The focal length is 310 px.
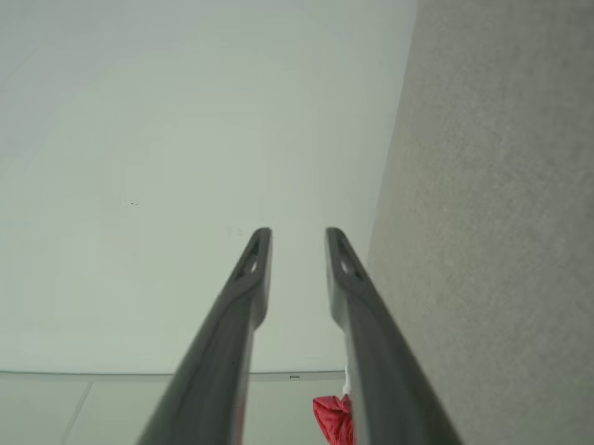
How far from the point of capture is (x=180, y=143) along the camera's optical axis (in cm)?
60.7

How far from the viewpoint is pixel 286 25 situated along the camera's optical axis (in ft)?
1.633

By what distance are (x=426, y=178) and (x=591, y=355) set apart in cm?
15.9

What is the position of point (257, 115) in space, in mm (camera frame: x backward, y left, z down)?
(-583, 76, -208)

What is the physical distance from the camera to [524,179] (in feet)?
0.500

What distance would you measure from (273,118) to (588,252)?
1.774ft

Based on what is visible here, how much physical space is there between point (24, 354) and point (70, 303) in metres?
0.334

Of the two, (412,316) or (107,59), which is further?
(107,59)

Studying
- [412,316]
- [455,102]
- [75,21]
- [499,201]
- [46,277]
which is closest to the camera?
[499,201]

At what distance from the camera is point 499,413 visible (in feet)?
0.575

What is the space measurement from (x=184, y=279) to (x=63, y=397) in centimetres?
56.6

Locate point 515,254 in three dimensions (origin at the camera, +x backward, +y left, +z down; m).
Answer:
(-0.160, -0.117, 0.017)

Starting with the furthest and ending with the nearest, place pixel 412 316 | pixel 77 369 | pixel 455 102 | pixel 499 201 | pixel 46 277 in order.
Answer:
pixel 77 369 > pixel 46 277 > pixel 412 316 > pixel 455 102 > pixel 499 201

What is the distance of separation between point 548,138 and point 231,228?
26.11 inches

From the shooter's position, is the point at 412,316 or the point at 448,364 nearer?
the point at 448,364

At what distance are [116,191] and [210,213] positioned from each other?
0.207 metres

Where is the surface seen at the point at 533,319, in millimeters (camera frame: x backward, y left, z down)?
(-150, -119, 49)

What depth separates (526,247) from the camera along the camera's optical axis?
0.153 meters

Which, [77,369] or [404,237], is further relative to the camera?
[77,369]

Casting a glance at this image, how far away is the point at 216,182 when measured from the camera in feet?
2.174

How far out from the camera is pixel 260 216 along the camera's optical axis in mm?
719

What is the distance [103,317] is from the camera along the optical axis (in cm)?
89.6

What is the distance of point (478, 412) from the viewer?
0.193 meters
